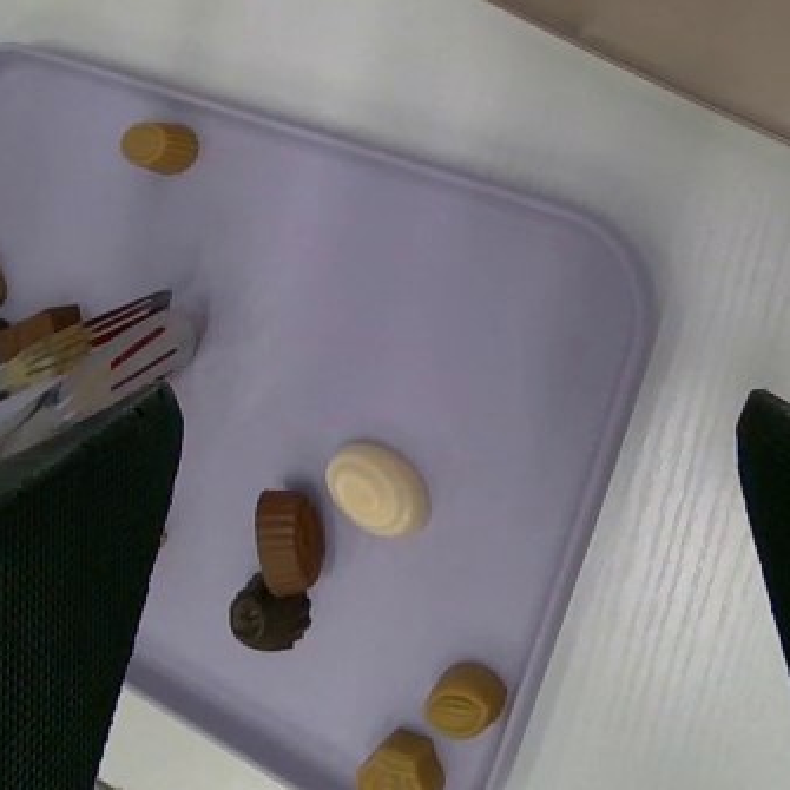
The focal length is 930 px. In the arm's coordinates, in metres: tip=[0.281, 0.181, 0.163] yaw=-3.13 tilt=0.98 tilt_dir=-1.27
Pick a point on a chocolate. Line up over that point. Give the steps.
Chocolate: pixel (267, 623)
Spot straight below the gripper: (649, 378)
Gap right in the picture: about -0.129 m
Gap up in the picture: about -0.087 m
Picture right, in the arm's axes = (cos(yaw), sin(yaw)) = (cos(-3.13), sin(-3.13)) = (-1.000, -0.012)
Picture up, in the arm's axes = (-sin(yaw), cos(yaw)) = (0.012, -1.000)
Move = gap right * picture right + gap up * picture up = -0.129 * (-1.000, -0.012) + (-0.087) * (0.012, -1.000) = (0.128, 0.089) m
Goal = tip + move = (0.281, 0.181) + (0.128, 0.089) = (0.409, 0.270) m
Distance to move = sqrt(0.128^2 + 0.089^2) = 0.156 m
Already lined up (within 0.02 m)? 0.156 >= 0.02, so no
